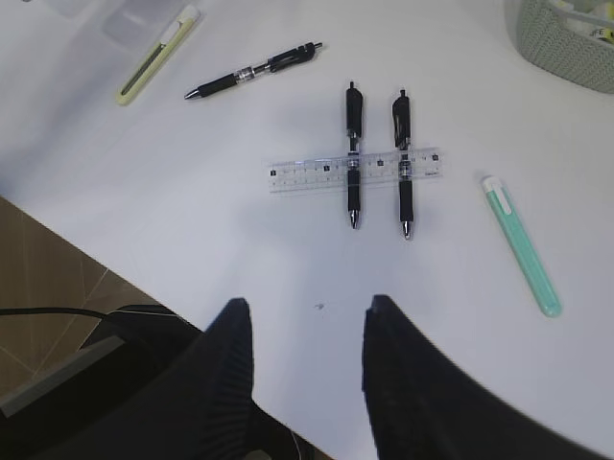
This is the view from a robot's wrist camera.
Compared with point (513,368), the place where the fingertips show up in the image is higher.
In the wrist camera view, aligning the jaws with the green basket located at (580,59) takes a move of 25 centimetres right and 2 centimetres up.
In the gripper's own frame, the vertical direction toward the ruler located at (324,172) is down.
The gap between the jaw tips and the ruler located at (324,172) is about 33 centimetres.
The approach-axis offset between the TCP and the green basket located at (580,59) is 32 centimetres.
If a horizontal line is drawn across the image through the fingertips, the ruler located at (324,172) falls above it.
